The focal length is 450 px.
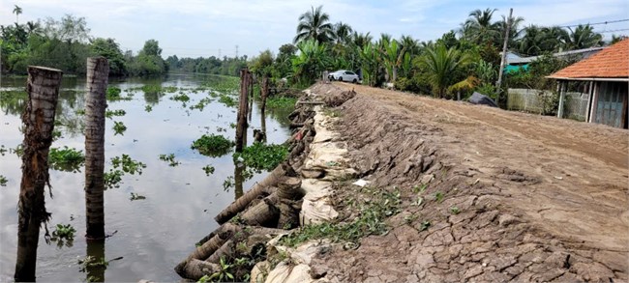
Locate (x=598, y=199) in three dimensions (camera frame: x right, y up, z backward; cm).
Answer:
(295, -60, -472)

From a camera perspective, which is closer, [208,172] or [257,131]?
[208,172]

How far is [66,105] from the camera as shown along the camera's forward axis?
29797mm

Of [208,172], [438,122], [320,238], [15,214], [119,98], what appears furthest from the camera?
[119,98]

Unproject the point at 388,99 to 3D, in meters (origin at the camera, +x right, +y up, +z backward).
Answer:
(2.89, 1.66, -17.75)

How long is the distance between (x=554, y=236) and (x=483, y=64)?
28717 mm

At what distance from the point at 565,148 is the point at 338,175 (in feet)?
13.2

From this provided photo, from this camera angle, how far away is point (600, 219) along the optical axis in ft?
13.4

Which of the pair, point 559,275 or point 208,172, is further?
point 208,172

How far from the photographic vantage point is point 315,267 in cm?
396

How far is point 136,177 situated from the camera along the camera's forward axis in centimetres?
1209

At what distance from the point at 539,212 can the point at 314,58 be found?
1447 inches

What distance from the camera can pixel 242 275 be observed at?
17.4 ft

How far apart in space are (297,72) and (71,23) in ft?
154

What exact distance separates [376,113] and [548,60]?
1910 centimetres

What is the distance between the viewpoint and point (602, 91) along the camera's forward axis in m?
15.0

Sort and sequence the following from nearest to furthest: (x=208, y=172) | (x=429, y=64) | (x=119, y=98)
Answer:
(x=208, y=172), (x=429, y=64), (x=119, y=98)

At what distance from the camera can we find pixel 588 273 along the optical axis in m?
3.01

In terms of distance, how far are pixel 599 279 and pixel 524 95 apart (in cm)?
2207

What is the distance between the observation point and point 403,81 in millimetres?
31703

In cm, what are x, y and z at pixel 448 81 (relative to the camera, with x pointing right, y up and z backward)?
(739, 331, -2506)

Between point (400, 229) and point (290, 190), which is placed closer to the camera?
point (400, 229)

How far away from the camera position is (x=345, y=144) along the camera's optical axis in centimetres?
950
